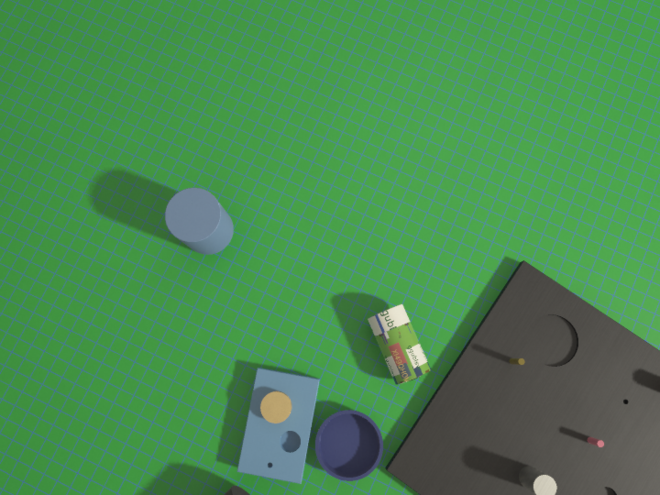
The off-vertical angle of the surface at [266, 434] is 90 deg.
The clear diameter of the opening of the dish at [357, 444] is 5.2 cm.
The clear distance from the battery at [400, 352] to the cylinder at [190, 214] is 14.4 cm.
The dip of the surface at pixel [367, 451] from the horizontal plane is 0 deg.
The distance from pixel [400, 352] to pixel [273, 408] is 11.6 cm.
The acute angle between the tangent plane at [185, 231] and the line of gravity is 90 deg.
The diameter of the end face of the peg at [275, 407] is 2.6 cm.
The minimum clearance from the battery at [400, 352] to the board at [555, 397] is 1.6 cm.
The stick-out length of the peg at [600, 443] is 2.0 cm.
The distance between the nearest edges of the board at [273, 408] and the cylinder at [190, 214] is 11.1 cm.
